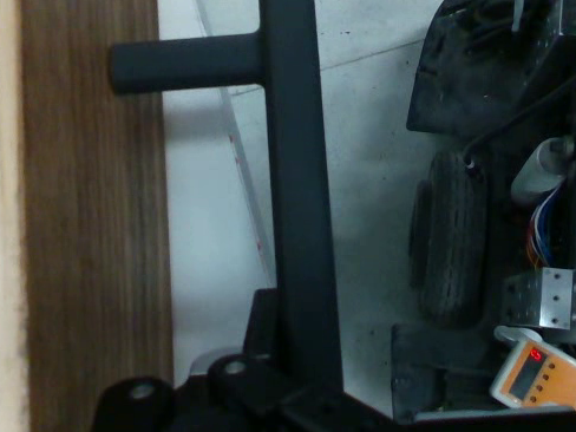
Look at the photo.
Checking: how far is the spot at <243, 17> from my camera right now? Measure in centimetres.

82.0 cm

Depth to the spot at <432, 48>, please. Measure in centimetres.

66.2 cm

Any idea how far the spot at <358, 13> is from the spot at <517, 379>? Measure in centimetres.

45.7 cm

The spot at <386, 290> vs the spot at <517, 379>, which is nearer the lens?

the spot at <517, 379>

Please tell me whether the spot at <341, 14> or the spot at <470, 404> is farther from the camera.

the spot at <341, 14>

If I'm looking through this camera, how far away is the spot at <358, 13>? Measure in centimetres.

81.6 cm

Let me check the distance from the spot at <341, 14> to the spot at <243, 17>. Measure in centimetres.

11.2 cm

